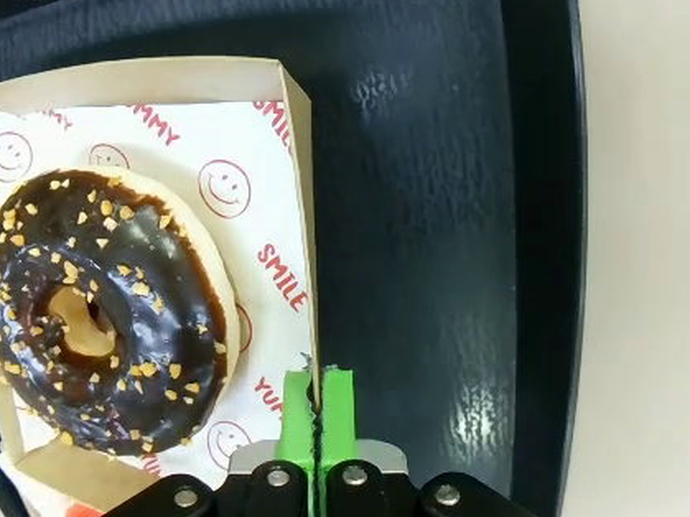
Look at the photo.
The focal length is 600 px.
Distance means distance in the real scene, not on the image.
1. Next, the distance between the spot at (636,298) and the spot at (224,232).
The distance from the spot at (636,298) to the spot at (224,232) is 154 millimetres.
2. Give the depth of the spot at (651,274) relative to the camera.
Along the camera's viewing axis, the spot at (651,274) is 205 millimetres out.
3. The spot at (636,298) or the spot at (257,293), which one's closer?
From the camera's viewpoint, the closer of the spot at (257,293) and the spot at (636,298) is the spot at (257,293).
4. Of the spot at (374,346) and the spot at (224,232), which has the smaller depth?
Comparing how far the spot at (374,346) and the spot at (224,232) are from the camera, the nearer is the spot at (224,232).
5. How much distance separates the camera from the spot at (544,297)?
From the look of it, the spot at (544,297) is 199 millimetres from the camera.
